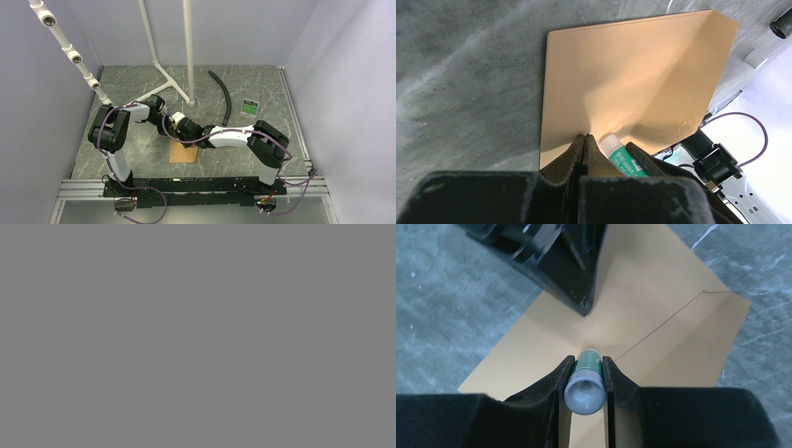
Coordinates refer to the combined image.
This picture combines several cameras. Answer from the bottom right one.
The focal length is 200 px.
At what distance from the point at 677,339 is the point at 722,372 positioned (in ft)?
0.16

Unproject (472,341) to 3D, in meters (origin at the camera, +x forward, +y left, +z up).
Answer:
(0.175, 0.109, -0.005)

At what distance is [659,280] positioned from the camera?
6.26 inches

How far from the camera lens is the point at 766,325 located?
162 millimetres

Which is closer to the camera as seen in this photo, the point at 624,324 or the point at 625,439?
the point at 625,439

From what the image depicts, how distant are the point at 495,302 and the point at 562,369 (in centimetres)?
9.8

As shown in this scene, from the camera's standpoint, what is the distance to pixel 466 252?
165 millimetres

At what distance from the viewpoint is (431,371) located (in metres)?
0.18

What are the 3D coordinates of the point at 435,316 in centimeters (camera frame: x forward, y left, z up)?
(17.4, 14.0, 1.6)

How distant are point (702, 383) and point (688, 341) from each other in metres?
0.04

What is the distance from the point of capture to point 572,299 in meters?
0.13

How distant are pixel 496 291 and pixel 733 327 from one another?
7.77 inches

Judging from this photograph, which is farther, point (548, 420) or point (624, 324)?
point (624, 324)

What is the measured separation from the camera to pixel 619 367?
17.0 cm

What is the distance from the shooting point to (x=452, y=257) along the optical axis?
16.6 cm

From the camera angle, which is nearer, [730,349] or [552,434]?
[552,434]

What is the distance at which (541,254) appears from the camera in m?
0.08
